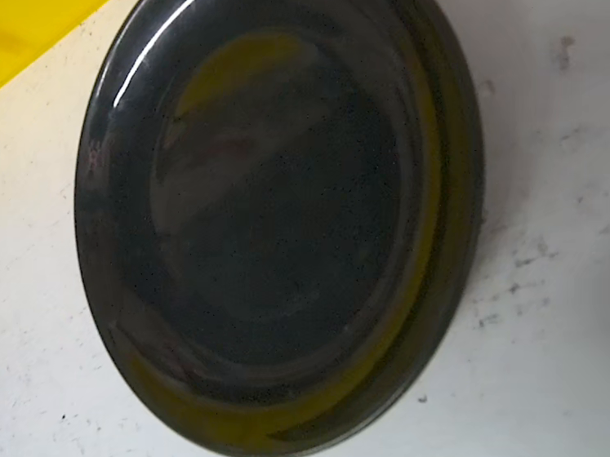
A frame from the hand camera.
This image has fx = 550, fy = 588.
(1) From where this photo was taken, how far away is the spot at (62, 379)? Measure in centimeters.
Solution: It's roughly 23.6 centimeters from the lens.
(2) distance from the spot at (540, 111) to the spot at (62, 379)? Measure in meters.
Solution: ~0.211 meters
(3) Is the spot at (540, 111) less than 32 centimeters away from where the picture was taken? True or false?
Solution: True.
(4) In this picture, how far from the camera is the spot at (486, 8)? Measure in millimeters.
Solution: About 148 millimeters.
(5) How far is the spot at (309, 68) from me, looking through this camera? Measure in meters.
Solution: It's about 0.167 meters away.
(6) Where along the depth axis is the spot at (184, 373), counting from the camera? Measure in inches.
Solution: It's 7.2 inches away.
